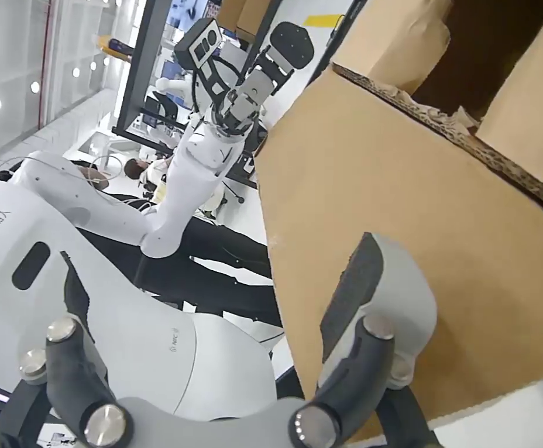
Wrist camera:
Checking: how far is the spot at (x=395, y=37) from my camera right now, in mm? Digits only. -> 204
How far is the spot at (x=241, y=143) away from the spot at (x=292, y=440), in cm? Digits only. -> 49.5
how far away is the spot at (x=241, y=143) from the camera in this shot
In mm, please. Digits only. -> 512
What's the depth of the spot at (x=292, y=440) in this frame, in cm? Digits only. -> 5.7
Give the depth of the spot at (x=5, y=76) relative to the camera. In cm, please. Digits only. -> 339.5
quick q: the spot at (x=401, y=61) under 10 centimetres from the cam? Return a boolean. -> False
